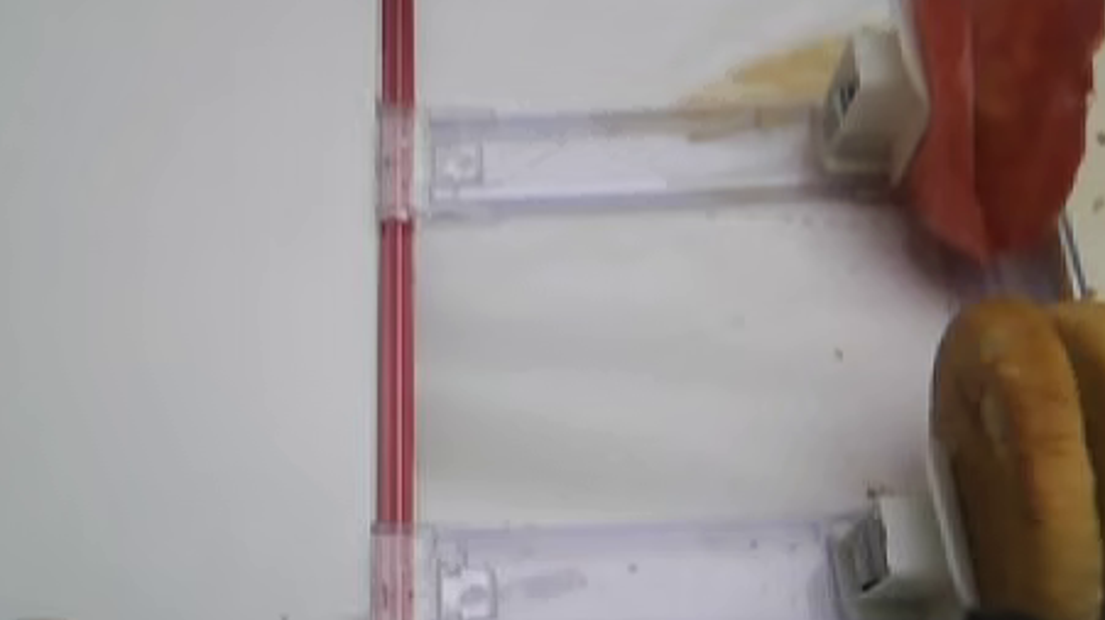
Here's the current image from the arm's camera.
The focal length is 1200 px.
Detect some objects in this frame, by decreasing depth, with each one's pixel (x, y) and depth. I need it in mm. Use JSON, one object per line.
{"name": "clear plastic rail", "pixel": [434, 165], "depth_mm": 369}
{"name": "white plastic clip", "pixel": [875, 106], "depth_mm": 329}

